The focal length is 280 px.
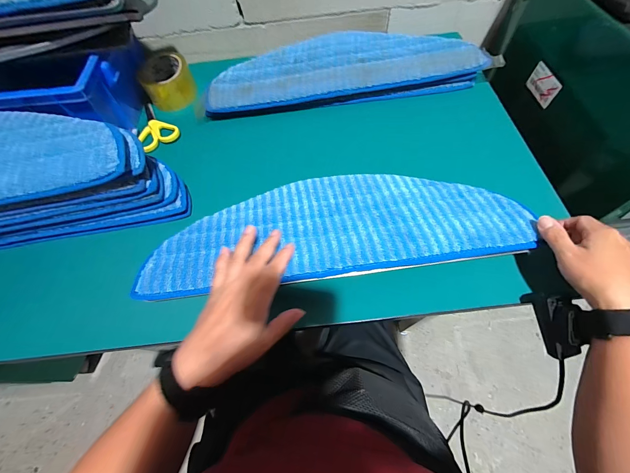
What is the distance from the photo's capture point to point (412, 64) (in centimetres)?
50.8

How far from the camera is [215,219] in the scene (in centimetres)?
39.7

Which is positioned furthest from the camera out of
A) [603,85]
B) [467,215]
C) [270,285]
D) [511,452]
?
[511,452]

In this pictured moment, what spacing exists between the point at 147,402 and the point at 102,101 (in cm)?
45.3

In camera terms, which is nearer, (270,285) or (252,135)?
(270,285)

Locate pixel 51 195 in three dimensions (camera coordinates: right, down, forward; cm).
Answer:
(-32.3, -5.0, 33.8)

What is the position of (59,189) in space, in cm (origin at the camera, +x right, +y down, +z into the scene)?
(-31.3, -5.7, 33.8)

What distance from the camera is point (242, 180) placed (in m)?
0.640

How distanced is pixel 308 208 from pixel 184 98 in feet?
1.260

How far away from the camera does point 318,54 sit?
0.529m

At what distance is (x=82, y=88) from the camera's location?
1.312 ft

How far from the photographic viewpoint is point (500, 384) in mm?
938

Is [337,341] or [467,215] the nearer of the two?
[467,215]

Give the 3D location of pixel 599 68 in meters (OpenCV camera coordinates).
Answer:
(0.500, -0.295, 0.485)

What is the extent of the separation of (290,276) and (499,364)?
3.295 ft

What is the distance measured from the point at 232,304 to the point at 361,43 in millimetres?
542

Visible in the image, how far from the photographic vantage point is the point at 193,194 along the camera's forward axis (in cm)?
56.9

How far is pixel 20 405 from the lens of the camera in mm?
974

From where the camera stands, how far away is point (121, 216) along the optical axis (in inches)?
16.10

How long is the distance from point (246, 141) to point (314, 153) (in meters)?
0.174

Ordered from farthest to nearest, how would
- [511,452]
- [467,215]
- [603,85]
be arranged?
[511,452] → [603,85] → [467,215]

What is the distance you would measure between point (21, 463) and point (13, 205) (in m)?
1.154

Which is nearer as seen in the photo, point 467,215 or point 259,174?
point 467,215
